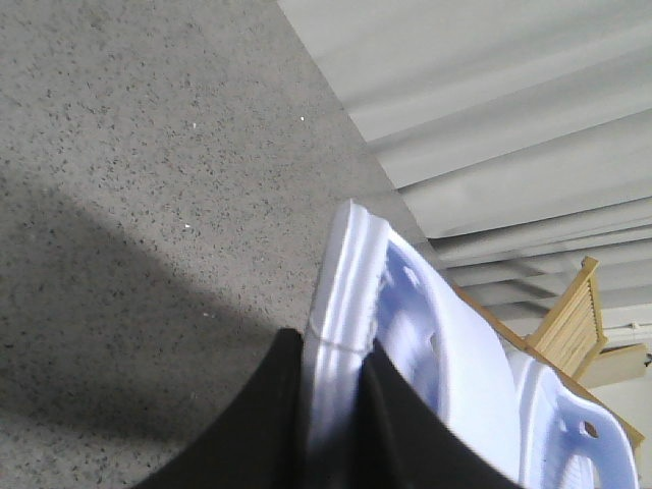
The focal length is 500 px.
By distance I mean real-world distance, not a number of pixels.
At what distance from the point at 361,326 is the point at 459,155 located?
69.5 cm

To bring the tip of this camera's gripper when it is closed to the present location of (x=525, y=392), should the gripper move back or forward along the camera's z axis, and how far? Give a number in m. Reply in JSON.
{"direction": "forward", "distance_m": 0.081}

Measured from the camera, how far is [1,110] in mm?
241

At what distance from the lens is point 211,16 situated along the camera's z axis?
1.391ft

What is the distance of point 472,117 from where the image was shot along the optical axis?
71.9 centimetres

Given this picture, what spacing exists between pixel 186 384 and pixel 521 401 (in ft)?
0.665

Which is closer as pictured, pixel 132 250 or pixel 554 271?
pixel 132 250

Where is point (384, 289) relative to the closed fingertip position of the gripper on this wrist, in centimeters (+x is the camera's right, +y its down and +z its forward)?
(1.6, -1.5, 2.2)

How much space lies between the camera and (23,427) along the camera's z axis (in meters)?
0.222

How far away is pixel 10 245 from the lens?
0.232m

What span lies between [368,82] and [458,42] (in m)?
0.121

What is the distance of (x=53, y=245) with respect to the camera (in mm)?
251

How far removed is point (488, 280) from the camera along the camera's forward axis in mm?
1130

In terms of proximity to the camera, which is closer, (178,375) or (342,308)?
(342,308)

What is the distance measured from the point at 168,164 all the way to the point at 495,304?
1039 mm

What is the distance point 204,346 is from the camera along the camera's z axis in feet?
1.098

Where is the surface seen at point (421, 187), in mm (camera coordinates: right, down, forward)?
(162, -62, 861)

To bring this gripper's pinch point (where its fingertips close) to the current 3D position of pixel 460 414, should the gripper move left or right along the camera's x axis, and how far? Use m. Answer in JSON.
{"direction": "right", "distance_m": 0.030}

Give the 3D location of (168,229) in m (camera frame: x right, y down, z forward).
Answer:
(-0.102, 0.004, 0.325)

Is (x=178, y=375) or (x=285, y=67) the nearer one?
(x=178, y=375)

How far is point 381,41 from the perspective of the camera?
612 millimetres

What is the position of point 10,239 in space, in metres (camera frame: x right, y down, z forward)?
(-0.145, 0.007, 0.233)

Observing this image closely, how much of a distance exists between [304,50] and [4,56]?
38.7 centimetres

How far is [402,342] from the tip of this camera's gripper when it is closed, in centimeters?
2.8

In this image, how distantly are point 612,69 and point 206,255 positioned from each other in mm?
575

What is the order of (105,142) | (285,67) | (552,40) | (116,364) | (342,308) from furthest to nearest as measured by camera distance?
(552,40) → (285,67) → (105,142) → (116,364) → (342,308)

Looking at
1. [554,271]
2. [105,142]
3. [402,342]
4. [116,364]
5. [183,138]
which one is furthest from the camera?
[554,271]
